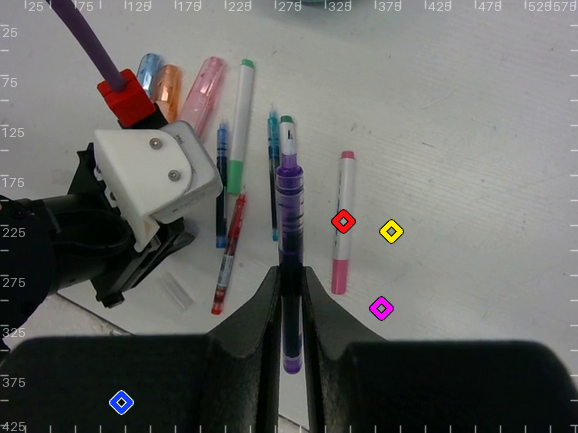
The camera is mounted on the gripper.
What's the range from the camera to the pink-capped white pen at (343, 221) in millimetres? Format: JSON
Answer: {"result_mm": 306}
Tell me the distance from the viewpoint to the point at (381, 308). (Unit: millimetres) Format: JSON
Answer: {"result_mm": 304}
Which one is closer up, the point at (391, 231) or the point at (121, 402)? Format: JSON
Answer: {"result": "point at (121, 402)"}
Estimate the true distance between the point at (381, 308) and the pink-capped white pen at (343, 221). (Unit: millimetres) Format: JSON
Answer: {"result_mm": 81}
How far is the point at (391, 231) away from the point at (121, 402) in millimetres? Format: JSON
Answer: {"result_mm": 287}
